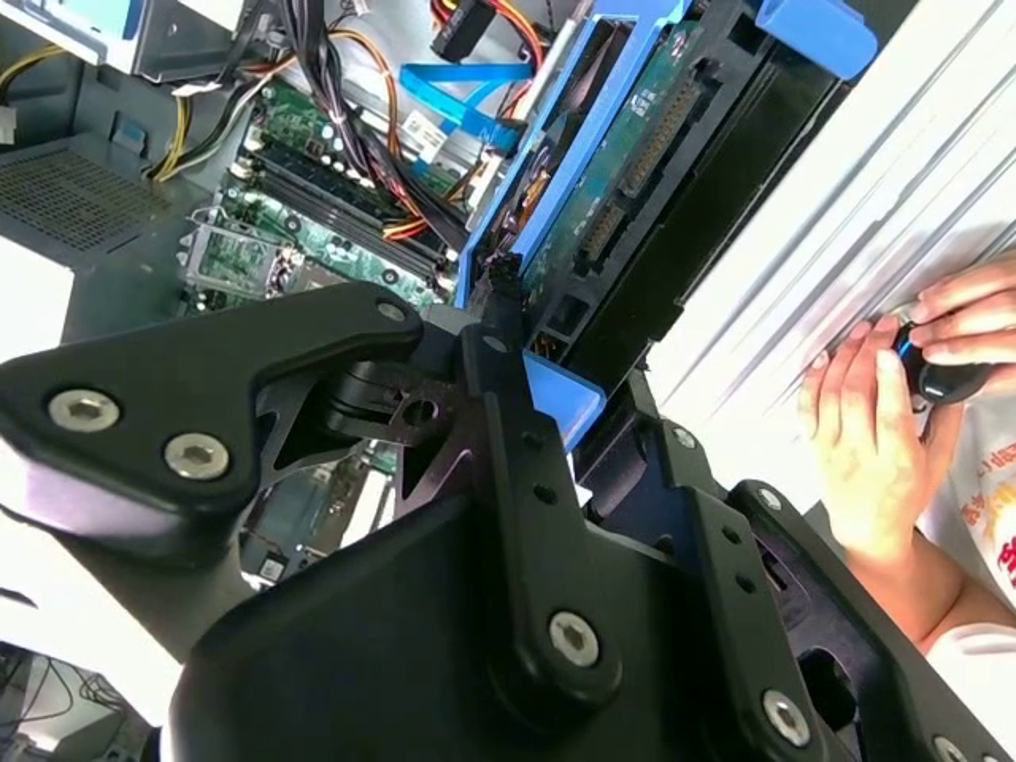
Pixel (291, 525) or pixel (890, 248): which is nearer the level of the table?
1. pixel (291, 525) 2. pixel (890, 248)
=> 2. pixel (890, 248)
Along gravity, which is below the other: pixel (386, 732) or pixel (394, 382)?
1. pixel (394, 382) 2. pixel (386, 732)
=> 1. pixel (394, 382)
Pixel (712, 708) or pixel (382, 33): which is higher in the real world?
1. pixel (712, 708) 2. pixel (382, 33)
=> 1. pixel (712, 708)
